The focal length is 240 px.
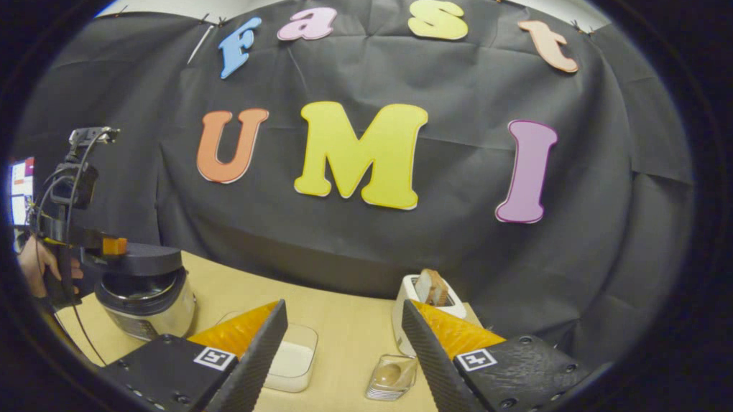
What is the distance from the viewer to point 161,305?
273 millimetres

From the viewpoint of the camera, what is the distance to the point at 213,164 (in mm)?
735

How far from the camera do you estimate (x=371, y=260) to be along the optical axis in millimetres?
646

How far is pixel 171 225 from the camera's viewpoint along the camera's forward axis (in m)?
0.830

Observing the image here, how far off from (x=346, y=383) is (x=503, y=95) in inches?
34.36

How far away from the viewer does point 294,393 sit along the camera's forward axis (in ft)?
0.940

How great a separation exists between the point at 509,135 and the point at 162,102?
141.1 centimetres

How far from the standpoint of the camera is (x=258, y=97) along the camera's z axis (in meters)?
0.682

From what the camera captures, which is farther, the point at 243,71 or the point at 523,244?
the point at 243,71

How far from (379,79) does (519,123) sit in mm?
403

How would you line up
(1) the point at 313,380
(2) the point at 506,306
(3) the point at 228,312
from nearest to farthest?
(1) the point at 313,380
(3) the point at 228,312
(2) the point at 506,306

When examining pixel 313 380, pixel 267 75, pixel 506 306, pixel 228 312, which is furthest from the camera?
pixel 267 75

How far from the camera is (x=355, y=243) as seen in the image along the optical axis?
64.6 centimetres

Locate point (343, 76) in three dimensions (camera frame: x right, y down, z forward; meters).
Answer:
(-0.055, -0.437, 0.602)

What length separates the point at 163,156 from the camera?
2.539 ft

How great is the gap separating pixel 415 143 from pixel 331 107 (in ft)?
0.861

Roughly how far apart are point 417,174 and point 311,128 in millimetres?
331

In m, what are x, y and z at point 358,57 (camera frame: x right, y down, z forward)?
(-0.010, -0.517, 0.592)

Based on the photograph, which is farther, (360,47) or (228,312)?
(360,47)

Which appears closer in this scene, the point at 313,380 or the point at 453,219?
the point at 313,380

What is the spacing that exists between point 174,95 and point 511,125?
53.91 inches

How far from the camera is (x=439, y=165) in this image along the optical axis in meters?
0.565

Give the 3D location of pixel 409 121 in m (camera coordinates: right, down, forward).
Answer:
(0.114, -0.248, 0.571)
